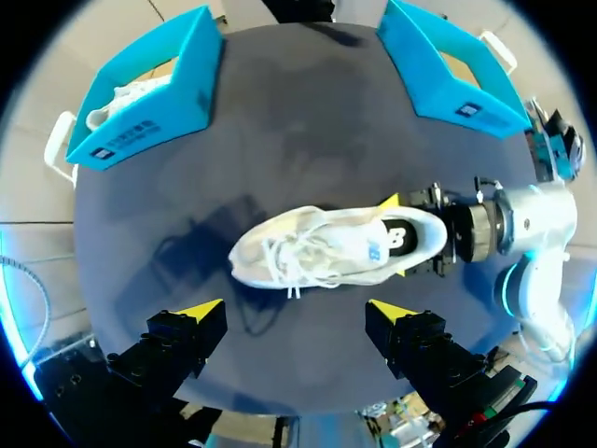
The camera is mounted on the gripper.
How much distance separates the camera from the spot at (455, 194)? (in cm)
29.7
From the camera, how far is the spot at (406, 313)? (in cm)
8.1
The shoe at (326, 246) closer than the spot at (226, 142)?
yes
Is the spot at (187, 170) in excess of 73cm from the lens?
no
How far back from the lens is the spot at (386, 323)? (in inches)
3.1
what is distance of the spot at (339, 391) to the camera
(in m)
0.305
